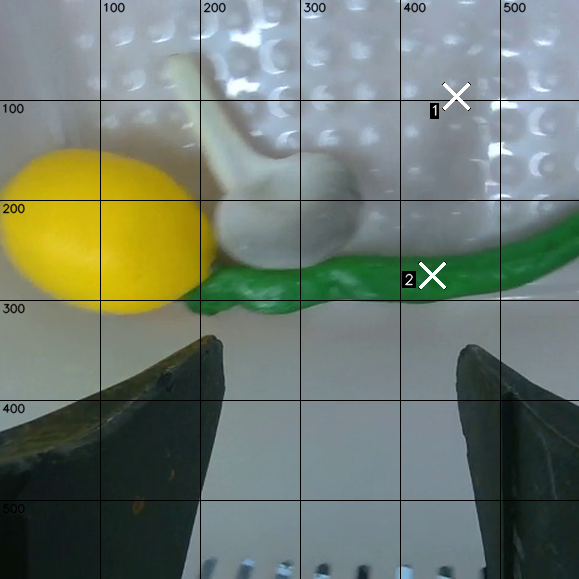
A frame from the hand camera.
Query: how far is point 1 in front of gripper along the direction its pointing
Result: 11.7 centimeters
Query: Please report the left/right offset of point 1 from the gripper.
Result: right: 4.6 centimeters
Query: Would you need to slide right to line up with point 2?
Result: yes
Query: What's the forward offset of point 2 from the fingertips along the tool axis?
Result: 6.6 centimeters
